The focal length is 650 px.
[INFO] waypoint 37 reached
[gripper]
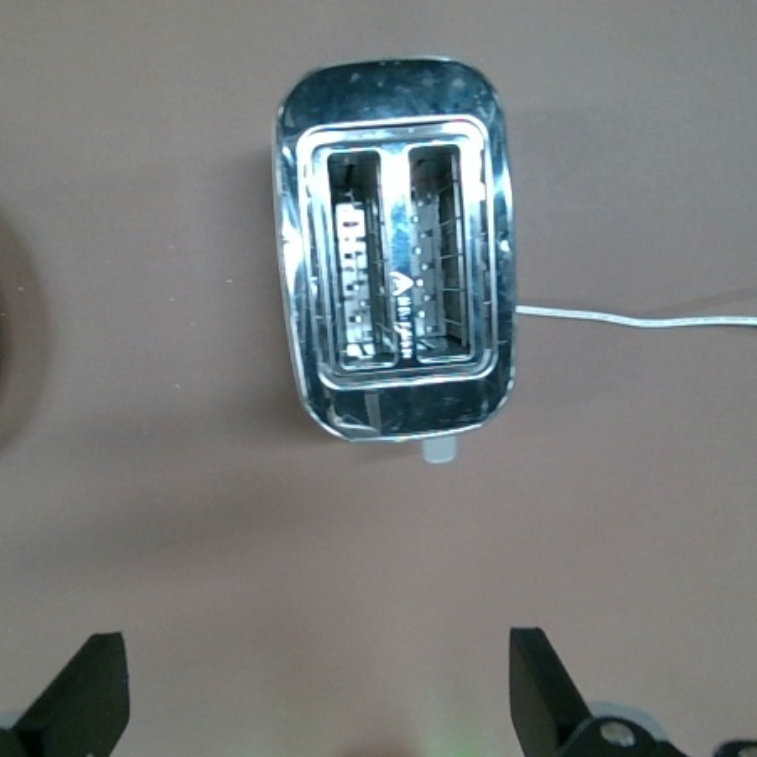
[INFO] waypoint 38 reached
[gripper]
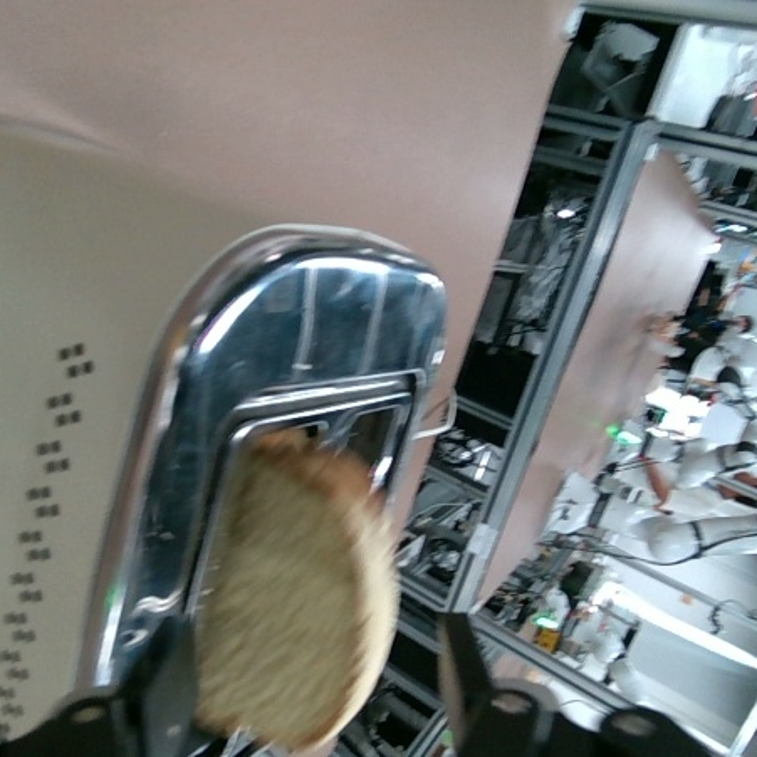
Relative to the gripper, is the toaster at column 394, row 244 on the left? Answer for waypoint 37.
Nope
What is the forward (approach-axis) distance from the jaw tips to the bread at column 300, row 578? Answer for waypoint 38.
That'd be 23 millimetres.
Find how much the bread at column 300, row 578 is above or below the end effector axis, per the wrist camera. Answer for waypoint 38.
Estimate: 8 millimetres up.
